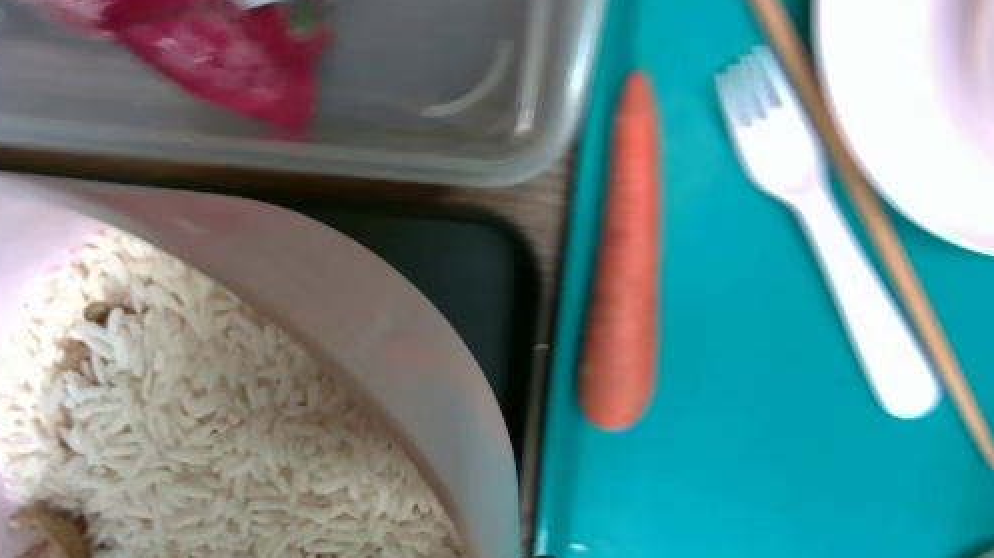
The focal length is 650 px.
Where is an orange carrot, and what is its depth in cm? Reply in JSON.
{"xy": [619, 357], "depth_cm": 23.8}
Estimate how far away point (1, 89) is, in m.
0.236
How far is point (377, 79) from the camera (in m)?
0.234
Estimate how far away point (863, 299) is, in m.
0.249
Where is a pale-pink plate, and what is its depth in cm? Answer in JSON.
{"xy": [911, 47], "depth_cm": 22.3}
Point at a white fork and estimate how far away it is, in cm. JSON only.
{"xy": [775, 137], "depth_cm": 23.3}
